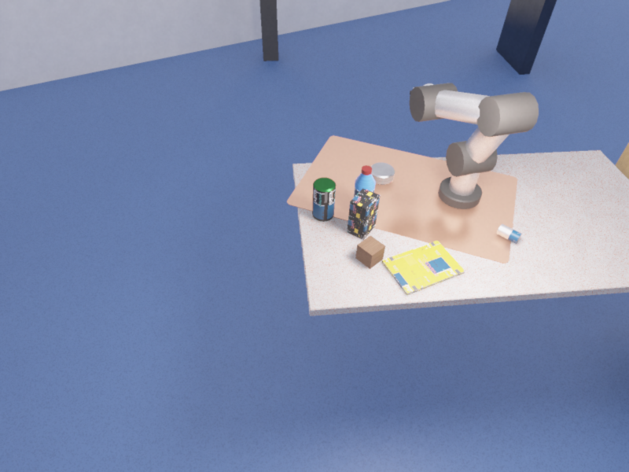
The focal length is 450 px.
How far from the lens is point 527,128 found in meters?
1.145

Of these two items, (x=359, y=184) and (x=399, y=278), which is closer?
(x=399, y=278)

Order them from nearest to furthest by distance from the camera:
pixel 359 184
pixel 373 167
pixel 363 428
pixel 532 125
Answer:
pixel 532 125
pixel 359 184
pixel 373 167
pixel 363 428

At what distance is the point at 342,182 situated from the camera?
149.2 cm

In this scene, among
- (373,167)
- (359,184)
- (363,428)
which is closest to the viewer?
(359,184)

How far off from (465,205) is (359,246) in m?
0.407

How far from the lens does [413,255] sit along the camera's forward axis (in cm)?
124.9

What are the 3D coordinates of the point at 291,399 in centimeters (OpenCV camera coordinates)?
(-8.6, 60.3, 166.3)

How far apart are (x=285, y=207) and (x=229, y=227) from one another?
1.062 ft

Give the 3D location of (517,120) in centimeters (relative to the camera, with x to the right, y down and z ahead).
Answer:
(50.3, -28.5, 111.4)

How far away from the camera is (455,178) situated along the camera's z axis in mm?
1377

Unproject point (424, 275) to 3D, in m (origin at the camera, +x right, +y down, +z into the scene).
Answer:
(0.294, 0.106, 1.197)

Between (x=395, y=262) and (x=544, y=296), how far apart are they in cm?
40.1

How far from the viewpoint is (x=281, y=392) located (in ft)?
5.516

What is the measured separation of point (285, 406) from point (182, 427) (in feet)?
1.203

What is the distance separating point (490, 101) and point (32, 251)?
2.110 metres

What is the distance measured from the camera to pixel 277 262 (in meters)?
2.142

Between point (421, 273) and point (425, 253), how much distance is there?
0.076 meters

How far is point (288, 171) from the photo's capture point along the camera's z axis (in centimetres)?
265.7

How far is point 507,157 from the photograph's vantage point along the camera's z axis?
1616mm

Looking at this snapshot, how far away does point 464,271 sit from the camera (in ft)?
3.976

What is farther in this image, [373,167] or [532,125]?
[373,167]
